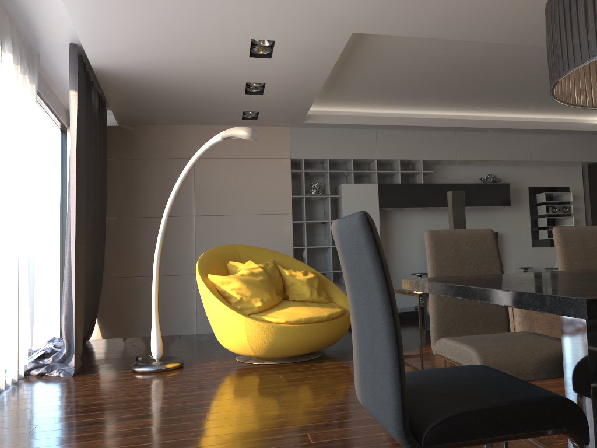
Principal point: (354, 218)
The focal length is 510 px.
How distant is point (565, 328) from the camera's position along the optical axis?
158 centimetres

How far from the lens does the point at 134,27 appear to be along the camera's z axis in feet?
11.8

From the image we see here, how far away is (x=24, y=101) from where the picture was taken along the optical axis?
13.4 feet

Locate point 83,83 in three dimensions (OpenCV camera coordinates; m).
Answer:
(-2.37, -1.18, 4.47)

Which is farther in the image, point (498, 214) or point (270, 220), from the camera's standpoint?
point (498, 214)

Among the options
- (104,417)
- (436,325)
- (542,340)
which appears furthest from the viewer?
(104,417)

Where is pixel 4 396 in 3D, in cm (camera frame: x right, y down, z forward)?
(-236, 119, 344)

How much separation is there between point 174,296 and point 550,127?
17.9 feet

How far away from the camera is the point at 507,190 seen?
282 inches

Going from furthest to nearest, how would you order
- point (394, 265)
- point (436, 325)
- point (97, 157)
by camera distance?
point (394, 265), point (97, 157), point (436, 325)

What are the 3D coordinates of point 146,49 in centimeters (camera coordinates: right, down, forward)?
(-161, -131, 396)

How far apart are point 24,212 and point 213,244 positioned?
2321mm

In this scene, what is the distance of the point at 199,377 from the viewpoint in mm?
3780

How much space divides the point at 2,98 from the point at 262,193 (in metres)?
3.07

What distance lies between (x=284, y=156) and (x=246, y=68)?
6.75 ft

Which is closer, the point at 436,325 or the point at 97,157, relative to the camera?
the point at 436,325

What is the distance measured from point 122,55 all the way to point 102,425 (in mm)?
2775

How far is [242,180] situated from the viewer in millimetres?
6274

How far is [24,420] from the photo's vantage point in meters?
2.89

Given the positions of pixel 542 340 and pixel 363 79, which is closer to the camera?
pixel 542 340

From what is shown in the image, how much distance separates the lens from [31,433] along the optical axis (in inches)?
104

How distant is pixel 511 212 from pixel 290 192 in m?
3.34

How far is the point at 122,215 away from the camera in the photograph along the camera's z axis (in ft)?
19.8
